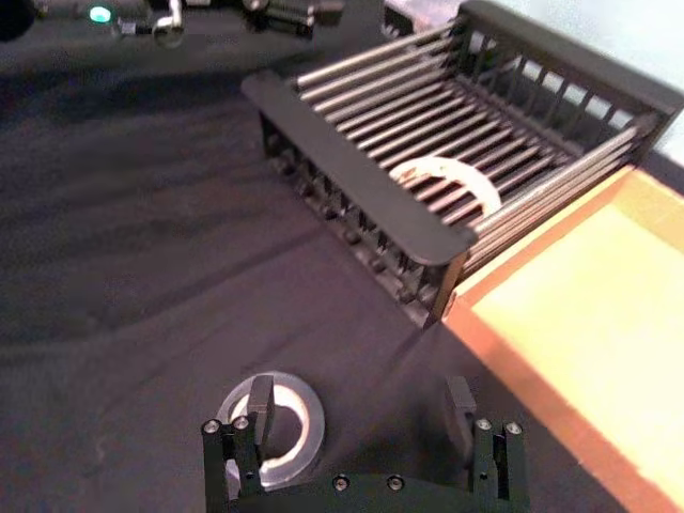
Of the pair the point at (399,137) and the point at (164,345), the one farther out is the point at (399,137).
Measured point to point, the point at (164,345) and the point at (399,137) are 0.28 m apart.
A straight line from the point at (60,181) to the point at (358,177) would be 0.30 m long.
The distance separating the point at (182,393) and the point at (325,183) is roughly 0.19 m.
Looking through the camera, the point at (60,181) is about 0.38 m away.
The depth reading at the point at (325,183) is 0.34 m.
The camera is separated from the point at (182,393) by 0.26 m.
